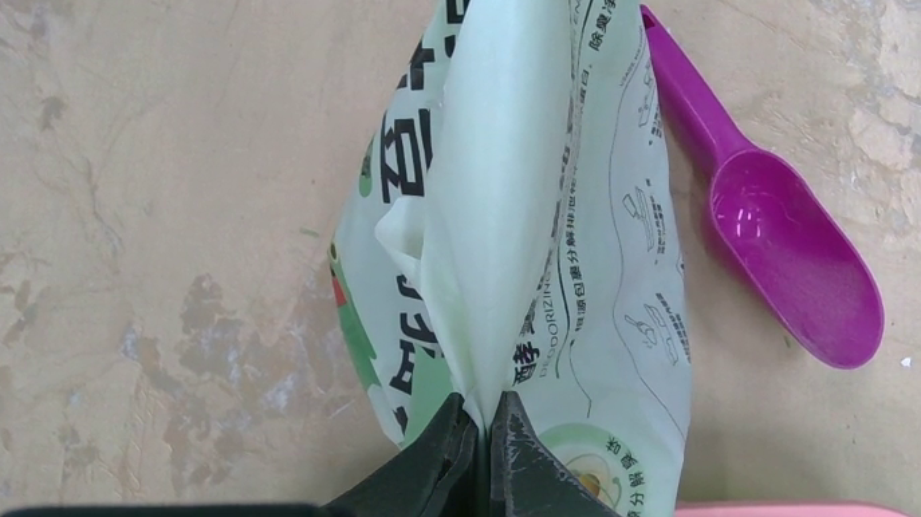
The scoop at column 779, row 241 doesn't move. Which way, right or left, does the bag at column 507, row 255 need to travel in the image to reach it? right
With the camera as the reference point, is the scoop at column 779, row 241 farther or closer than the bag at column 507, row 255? farther
